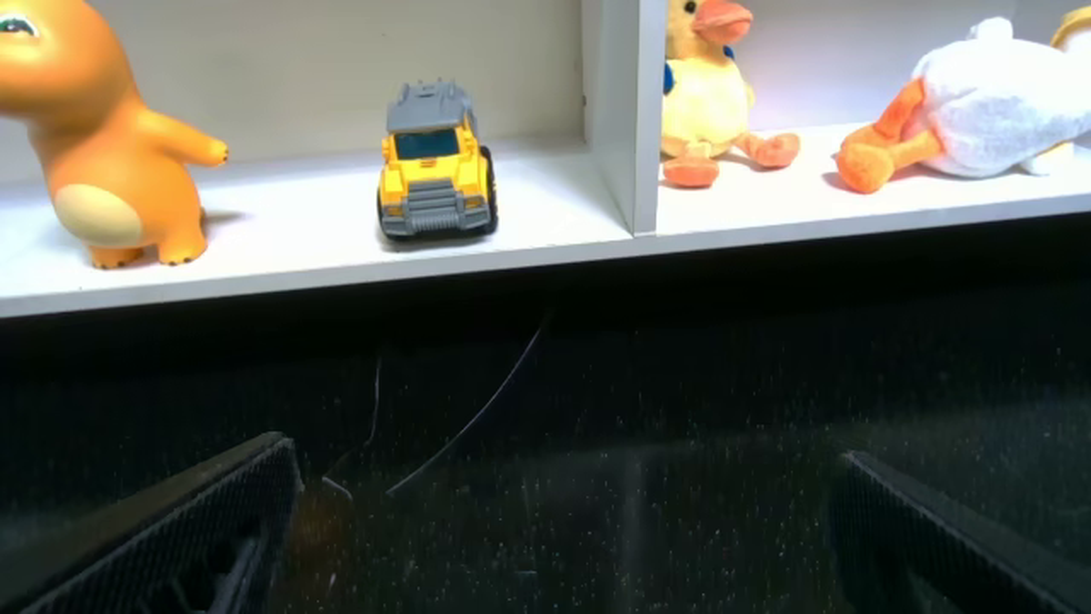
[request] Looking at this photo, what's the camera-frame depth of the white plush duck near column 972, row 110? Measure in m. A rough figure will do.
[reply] 0.30 m
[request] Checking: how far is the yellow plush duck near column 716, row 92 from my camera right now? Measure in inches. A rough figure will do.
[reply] 14 in
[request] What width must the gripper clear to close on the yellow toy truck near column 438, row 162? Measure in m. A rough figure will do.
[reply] 0.06 m
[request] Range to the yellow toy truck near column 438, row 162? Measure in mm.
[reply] 281 mm
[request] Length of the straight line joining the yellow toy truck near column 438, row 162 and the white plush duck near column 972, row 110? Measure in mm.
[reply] 288 mm
